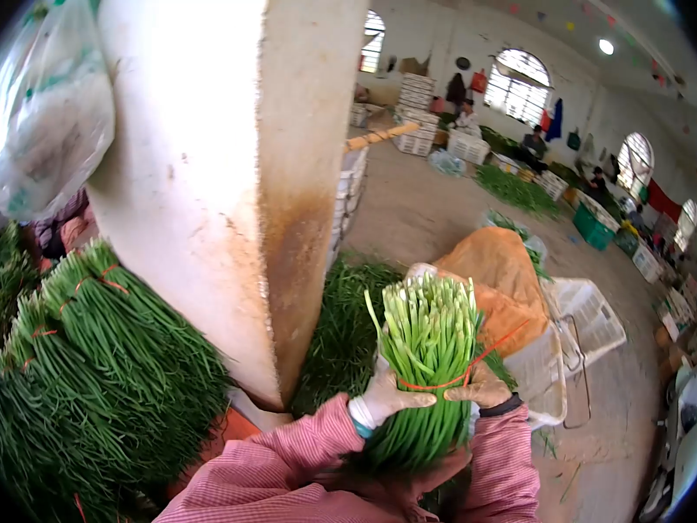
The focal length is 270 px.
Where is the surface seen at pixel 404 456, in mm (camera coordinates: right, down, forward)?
(97, 336, 364)

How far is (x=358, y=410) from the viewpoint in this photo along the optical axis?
320mm

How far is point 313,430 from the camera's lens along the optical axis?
30.8 cm

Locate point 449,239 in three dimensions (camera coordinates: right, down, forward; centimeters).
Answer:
(71.4, -15.9, 179.5)

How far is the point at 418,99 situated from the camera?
10.945 feet

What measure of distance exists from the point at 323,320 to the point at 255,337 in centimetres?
53.2

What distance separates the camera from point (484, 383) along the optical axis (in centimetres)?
30.3

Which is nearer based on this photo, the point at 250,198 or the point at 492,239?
the point at 250,198

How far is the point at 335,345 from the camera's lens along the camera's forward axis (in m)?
1.003

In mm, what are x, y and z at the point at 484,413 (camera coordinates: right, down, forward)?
(203, 225, 311)

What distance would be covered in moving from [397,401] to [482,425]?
0.138 m

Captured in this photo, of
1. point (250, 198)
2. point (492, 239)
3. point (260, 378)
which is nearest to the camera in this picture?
point (250, 198)

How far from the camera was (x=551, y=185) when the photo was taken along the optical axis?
3.468 metres

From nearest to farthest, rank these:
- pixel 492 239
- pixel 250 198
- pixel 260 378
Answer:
pixel 250 198
pixel 260 378
pixel 492 239

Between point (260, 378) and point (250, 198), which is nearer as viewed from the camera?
point (250, 198)

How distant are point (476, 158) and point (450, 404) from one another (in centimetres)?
431.3

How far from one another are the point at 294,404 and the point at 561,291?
140.0 centimetres

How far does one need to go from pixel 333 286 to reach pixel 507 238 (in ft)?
2.867

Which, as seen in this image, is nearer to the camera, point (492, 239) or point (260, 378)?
point (260, 378)

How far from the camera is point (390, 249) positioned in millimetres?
1565

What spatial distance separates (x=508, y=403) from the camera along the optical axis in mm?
284

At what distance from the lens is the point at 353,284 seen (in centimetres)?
115.2

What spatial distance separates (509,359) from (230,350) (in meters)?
1.110
